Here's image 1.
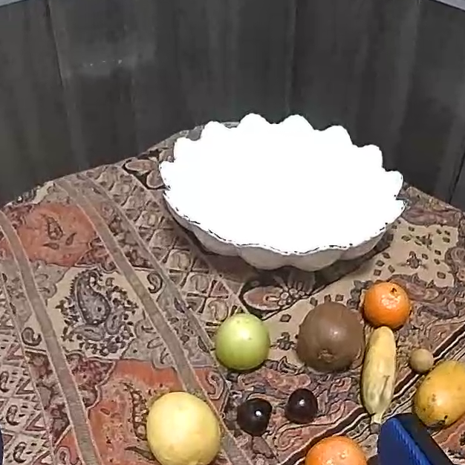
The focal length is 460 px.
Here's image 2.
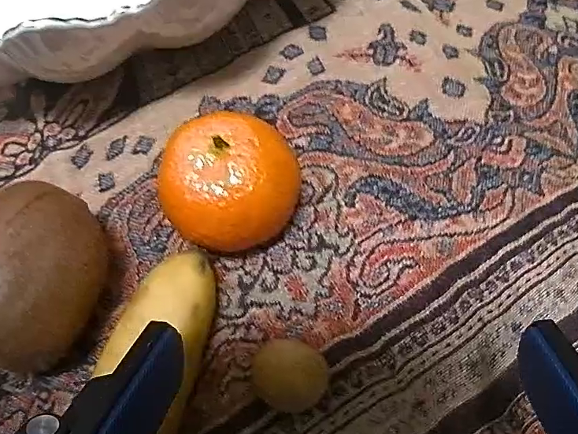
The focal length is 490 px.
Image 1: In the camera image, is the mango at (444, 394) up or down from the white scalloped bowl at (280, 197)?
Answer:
down
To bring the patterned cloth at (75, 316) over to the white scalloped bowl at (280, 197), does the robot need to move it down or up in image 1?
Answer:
up
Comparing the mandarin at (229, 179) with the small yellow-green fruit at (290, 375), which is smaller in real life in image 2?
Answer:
small yellow-green fruit
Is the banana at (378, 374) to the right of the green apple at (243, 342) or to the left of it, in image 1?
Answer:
right
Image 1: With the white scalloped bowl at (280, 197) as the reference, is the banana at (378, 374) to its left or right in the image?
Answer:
right
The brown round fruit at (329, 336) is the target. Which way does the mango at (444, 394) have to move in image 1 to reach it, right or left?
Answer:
left
